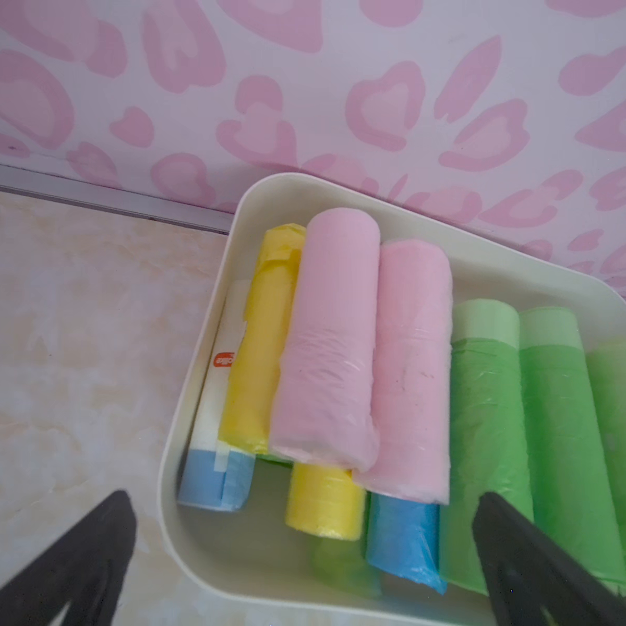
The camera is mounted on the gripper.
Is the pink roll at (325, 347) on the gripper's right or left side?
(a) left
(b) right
b
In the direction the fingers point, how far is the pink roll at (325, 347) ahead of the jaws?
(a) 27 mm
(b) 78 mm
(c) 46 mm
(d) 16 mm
b
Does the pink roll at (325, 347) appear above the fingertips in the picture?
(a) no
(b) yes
b
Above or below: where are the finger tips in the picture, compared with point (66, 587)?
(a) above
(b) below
a
